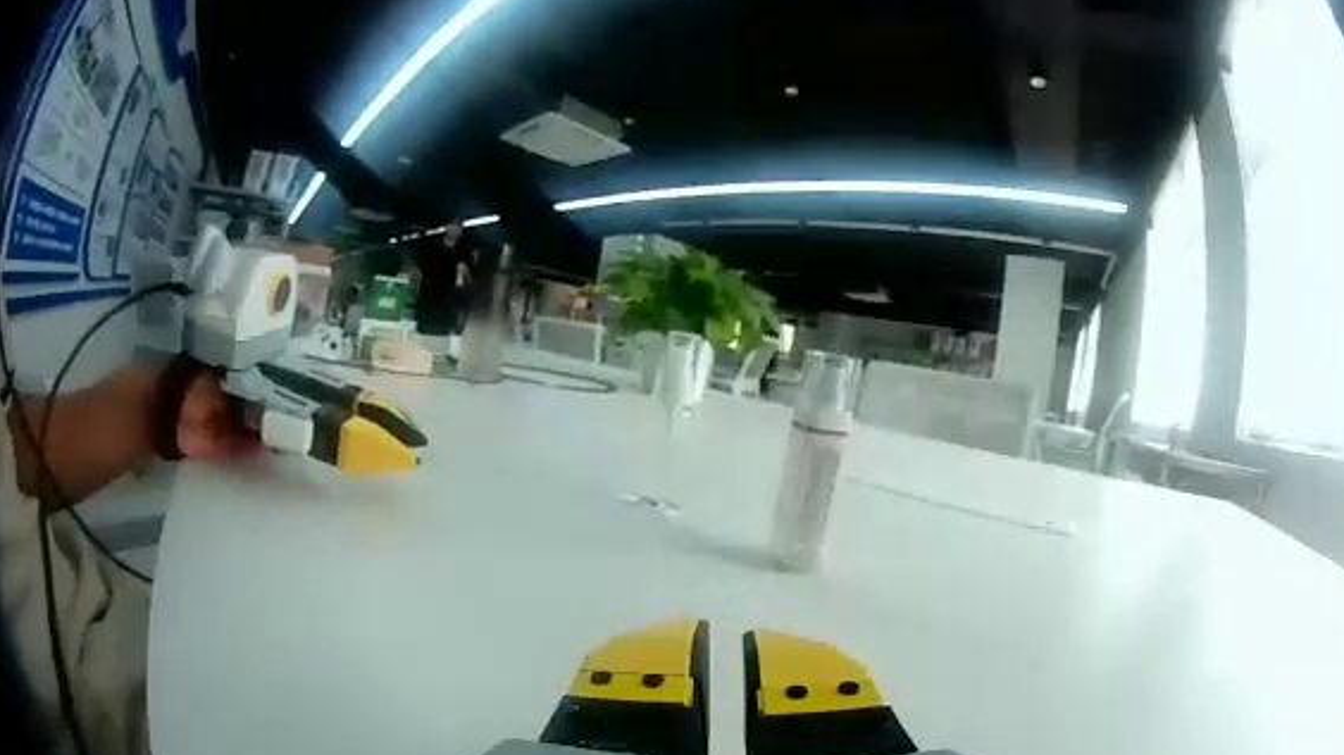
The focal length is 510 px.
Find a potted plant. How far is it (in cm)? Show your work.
Location: (687, 291)
Edges: (635, 335), (749, 281)
Size in pixels = sqrt((749 - 635)^2 + (335 - 281)^2) = 126 px
Actual size: about 25.4 cm
Distance = focal length * actual size / size in pixels = 510 * 25.4 / 126 = 102.8 cm
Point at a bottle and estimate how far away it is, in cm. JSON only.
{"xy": [825, 403], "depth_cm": 27.1}
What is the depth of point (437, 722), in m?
0.102
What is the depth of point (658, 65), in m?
2.872
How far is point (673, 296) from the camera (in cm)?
96.3
